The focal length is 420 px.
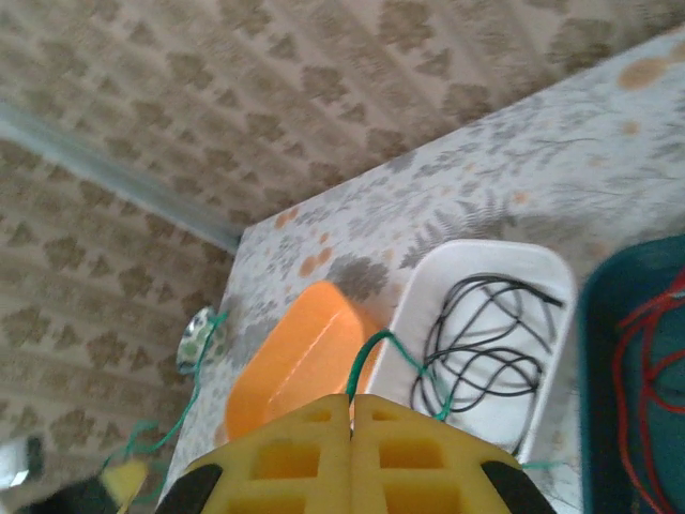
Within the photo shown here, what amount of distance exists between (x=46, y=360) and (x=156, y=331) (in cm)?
19.1

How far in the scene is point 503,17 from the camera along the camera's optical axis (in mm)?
450

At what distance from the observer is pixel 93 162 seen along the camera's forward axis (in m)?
0.81

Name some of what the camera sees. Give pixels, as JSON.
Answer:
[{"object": "thin green cable", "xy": [369, 348]}]

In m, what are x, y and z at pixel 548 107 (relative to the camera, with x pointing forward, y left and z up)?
(0.483, -0.236, 0.173)

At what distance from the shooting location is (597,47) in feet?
1.51

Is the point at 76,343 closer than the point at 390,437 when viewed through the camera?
No

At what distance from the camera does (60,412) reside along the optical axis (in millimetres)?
707

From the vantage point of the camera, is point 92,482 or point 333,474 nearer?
point 333,474

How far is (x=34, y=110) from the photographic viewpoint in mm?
724

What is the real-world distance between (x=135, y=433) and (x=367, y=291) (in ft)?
1.82

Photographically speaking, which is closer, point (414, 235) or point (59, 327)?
point (414, 235)

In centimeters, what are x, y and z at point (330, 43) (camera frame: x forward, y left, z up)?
(51.7, 1.9, 26.5)

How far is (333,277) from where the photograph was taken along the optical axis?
2.081ft

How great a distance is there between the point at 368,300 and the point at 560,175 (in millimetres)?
271

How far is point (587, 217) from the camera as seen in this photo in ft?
1.29

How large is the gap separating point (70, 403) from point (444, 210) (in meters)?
0.71

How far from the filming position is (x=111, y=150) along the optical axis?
2.609 ft
